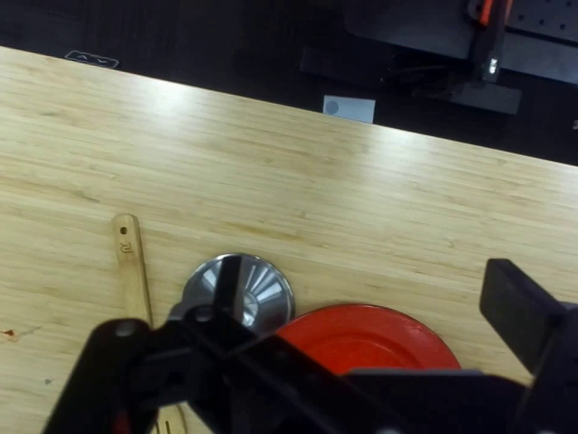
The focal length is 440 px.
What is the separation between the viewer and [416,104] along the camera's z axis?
1.267 meters

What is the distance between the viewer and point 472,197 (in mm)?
463

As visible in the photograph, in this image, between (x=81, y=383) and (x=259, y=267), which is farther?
(x=259, y=267)

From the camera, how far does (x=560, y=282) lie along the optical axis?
0.478m

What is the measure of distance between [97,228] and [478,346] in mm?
431

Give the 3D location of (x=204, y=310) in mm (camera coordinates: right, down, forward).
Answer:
(-22, 25, 116)

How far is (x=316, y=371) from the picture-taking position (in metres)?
0.087

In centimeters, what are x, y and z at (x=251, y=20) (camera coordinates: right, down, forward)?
(-10.3, -53.7, 121.1)

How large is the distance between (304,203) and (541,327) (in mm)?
342

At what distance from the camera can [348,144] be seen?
0.453m

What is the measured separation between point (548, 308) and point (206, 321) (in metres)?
0.096

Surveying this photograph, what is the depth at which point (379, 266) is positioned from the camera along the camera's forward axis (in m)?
0.472

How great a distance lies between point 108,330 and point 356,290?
0.392 m

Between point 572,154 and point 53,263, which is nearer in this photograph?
point 53,263

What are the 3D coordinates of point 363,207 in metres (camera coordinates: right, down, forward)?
(0.078, -0.010, 0.463)

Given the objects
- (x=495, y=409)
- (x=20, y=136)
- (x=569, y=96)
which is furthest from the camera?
(x=569, y=96)

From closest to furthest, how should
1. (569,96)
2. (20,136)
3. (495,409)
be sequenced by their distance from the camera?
(495,409), (20,136), (569,96)

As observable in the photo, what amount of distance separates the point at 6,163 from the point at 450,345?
0.507 metres

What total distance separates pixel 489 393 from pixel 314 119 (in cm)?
38.3

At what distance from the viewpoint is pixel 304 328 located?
1.518 feet

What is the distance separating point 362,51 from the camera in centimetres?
122.2

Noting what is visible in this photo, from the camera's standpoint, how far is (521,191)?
1.518 ft

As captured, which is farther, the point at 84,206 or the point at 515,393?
the point at 84,206
